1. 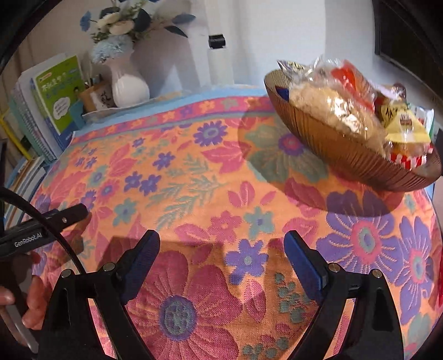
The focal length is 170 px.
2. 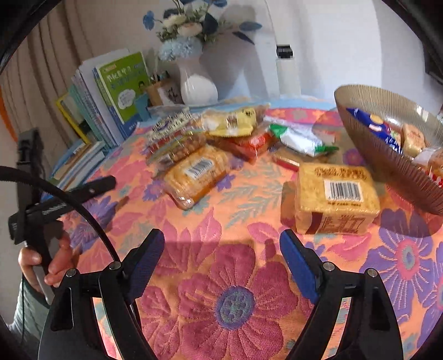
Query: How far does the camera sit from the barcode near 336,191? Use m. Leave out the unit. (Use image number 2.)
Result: 0.114
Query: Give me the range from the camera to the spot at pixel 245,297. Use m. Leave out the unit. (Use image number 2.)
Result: 0.111
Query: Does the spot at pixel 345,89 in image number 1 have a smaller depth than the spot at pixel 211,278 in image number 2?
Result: Yes
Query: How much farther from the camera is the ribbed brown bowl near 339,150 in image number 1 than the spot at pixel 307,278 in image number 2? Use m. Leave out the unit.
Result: 0.030
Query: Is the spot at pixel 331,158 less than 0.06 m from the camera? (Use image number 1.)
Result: No
